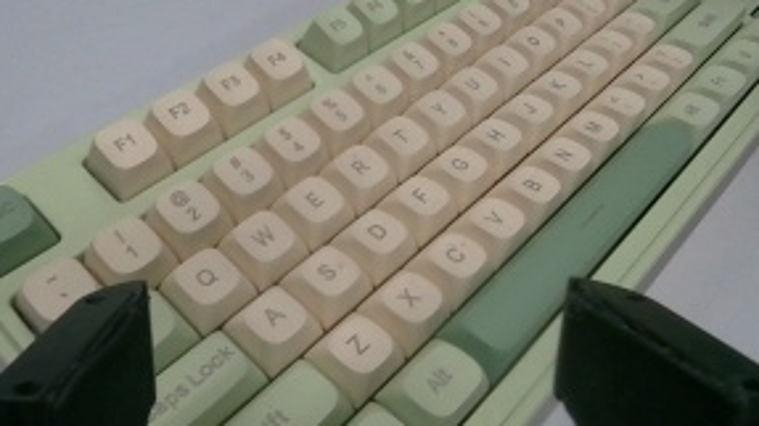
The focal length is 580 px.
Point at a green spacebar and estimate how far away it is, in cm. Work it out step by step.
Location: (493, 329)
Edges: (551, 222), (596, 263)
Apparent span = sqrt((596 - 551)^2 + (263 - 222)^2) = 61 px
Real span: about 1.6 cm
Depth = focal length * real span / apparent span = 580 * 1.6 / 61 = 15.2 cm
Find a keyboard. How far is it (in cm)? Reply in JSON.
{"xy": [472, 144], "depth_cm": 17.7}
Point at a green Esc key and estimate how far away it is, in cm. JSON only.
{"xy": [6, 234], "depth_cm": 13.9}
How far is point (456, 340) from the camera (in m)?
0.14
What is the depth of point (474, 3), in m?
0.21
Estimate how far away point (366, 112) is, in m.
0.18
